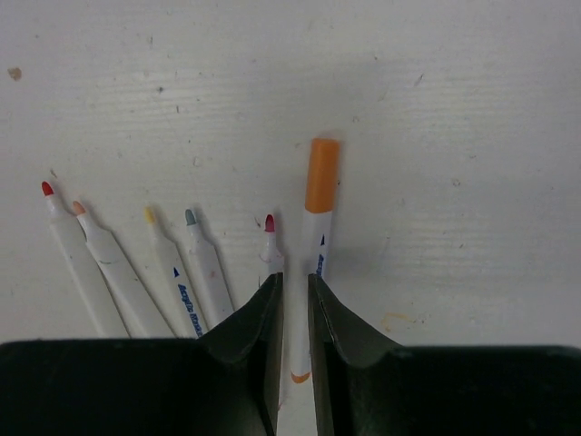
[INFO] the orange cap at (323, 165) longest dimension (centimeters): 3.1
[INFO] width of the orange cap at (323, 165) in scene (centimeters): 1.2
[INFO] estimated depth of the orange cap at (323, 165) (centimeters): 15.0
